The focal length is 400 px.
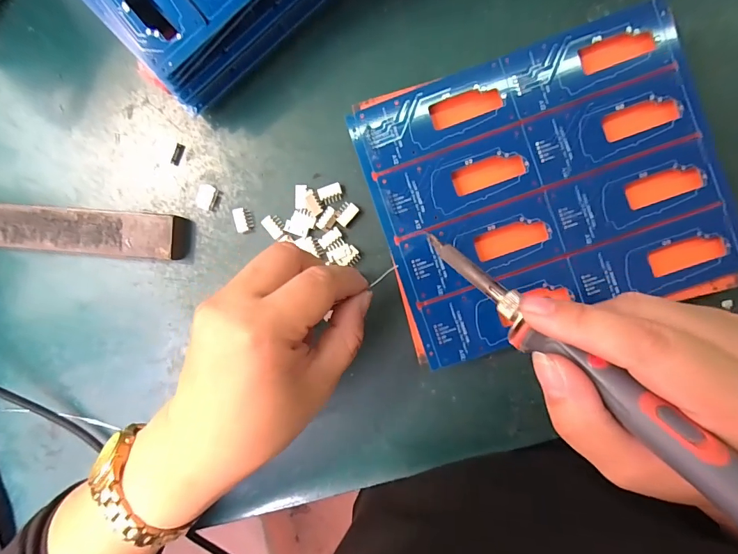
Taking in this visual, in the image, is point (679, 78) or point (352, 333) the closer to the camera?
point (352, 333)

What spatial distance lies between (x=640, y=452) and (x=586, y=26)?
0.727 ft

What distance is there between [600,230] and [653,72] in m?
0.092

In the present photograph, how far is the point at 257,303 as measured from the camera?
17.1cm

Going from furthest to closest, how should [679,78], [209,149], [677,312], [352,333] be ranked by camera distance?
[209,149]
[679,78]
[352,333]
[677,312]

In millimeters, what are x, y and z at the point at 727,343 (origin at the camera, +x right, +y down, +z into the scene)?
(123, 23, 138)

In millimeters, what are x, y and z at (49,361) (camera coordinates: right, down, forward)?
(-227, 60, 287)

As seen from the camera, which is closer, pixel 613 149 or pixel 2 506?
pixel 613 149

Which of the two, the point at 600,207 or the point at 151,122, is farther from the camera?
the point at 151,122

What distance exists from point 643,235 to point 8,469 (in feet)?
1.504

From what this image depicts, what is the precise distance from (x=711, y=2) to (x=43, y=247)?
0.452m

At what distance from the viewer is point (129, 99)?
0.275 m

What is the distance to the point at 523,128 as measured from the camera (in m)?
0.231

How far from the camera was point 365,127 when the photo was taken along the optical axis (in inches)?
9.33

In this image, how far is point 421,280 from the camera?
9.37 inches

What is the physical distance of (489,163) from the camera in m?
0.239

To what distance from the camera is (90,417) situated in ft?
0.940

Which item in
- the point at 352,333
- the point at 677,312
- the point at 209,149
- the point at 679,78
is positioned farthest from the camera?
the point at 209,149

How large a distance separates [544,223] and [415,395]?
0.440 ft

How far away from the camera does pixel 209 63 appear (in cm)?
23.4

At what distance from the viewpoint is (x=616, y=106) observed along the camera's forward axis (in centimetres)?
22.8

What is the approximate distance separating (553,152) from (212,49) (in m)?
0.203

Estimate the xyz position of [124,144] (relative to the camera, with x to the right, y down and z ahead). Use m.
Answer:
(-0.167, -0.091, 0.276)
